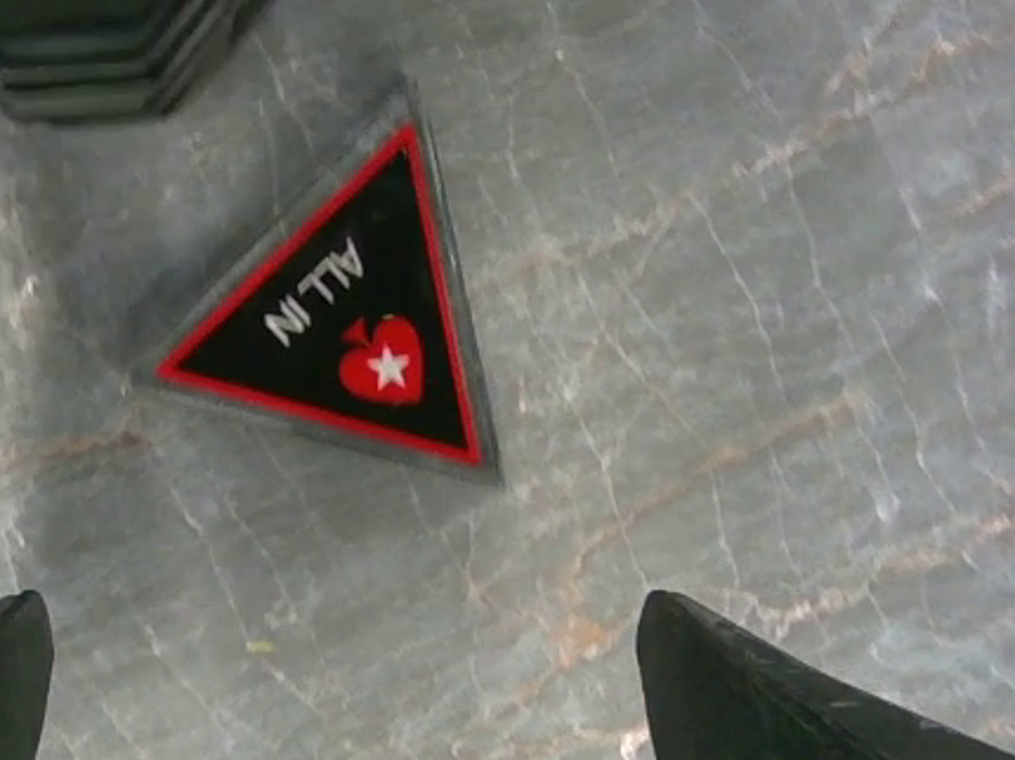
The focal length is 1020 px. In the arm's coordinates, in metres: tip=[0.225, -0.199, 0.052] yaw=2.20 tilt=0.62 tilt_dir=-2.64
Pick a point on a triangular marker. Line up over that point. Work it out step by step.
Triangular marker: pixel (322, 348)
Where the gripper would land: (324, 535)
Offset right in the picture ≈ -0.001 m
Offset up in the picture ≈ 0.036 m
Picture right, in the arm's axes = (cos(yaw), sin(yaw)) = (cos(2.20), sin(2.20)) = (-0.589, 0.808)
Picture up, in the arm's axes = (-sin(yaw), cos(yaw)) = (-0.808, -0.589)
Move = offset right × picture right + offset up × picture up = -0.001 × (-0.589, 0.808) + 0.036 × (-0.808, -0.589) = (-0.028, -0.022) m
New position = tip + move = (0.225, -0.199) + (-0.028, -0.022) = (0.197, -0.221) m
Distance to move = √((-0.028)² + (-0.022)²) = 0.036 m
Lined up before moving (within 0.02 m)? 0.036 ≥ 0.02, so no
